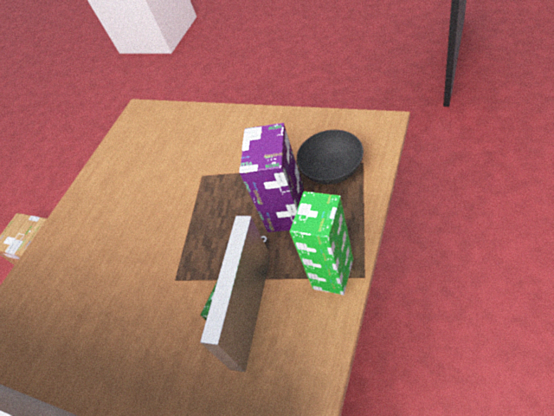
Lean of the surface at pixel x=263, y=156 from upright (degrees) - 90°
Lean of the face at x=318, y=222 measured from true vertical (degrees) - 90°
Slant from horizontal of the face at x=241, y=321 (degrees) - 90°
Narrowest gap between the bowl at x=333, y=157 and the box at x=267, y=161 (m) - 0.007m
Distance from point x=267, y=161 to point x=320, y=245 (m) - 0.210m
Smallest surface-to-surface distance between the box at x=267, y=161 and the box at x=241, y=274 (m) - 0.062m
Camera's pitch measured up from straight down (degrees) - 39°
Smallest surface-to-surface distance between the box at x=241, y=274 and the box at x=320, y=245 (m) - 0.106m
